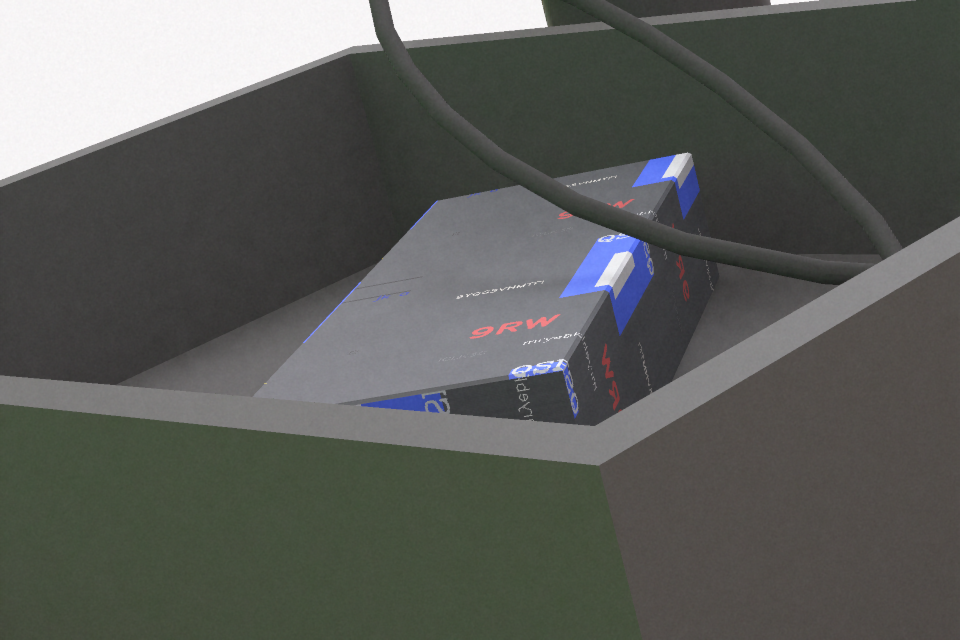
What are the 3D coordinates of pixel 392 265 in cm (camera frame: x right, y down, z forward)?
(-2.3, -1.5, 61.0)

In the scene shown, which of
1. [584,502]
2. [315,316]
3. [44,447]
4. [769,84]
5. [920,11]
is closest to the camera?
[584,502]

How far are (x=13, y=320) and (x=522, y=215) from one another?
0.560 feet

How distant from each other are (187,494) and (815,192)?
0.999ft

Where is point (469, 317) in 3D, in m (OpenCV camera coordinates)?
(-0.002, -0.001, 0.539)

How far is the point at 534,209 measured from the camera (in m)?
0.63

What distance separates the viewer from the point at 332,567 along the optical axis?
37.3 cm

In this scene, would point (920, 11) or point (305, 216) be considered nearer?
point (920, 11)

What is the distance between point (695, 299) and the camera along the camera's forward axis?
2.050 ft

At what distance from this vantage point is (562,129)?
2.362 ft

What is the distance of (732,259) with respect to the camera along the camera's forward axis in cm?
53.1

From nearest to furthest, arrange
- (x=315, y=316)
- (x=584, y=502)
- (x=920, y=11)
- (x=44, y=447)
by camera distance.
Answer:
1. (x=584, y=502)
2. (x=44, y=447)
3. (x=920, y=11)
4. (x=315, y=316)

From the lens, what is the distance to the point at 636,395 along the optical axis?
541mm

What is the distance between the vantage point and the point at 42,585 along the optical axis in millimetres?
449

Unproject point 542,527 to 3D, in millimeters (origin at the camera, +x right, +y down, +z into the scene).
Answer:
(9, 30, 330)

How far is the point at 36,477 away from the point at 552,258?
0.18m

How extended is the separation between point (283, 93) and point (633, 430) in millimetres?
454

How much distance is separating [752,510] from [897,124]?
30.7cm

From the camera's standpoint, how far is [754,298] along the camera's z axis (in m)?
0.64

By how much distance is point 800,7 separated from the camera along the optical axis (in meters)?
0.64

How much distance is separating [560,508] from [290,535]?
0.07m
